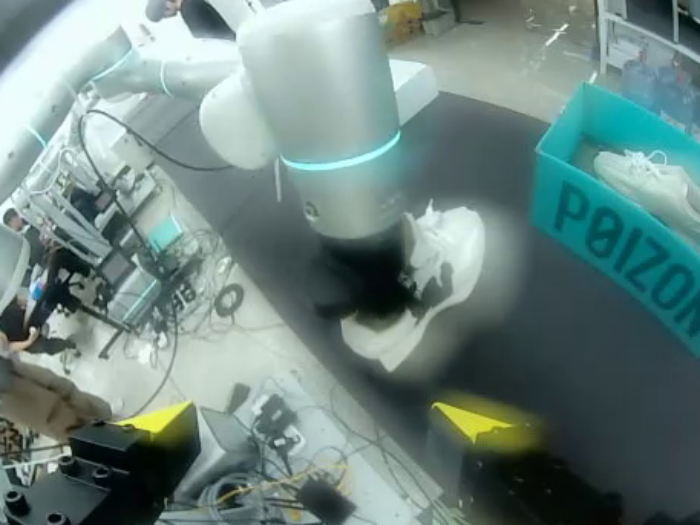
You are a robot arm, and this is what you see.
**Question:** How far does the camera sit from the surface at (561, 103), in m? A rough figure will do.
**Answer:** It's roughly 1.66m from the lens.

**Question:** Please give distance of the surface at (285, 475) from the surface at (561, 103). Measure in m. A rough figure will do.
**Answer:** 2.61m or so.

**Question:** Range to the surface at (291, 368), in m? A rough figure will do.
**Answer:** Estimated at 1.34m.

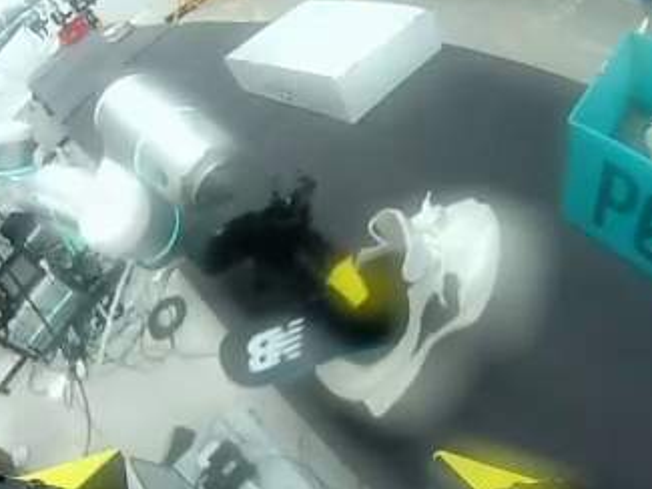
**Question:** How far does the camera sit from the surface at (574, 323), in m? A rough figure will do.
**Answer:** It's roughly 0.42m from the lens.

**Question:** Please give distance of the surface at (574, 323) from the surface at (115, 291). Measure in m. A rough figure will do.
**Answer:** 1.98m or so.

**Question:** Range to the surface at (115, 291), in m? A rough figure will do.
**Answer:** Estimated at 1.89m.

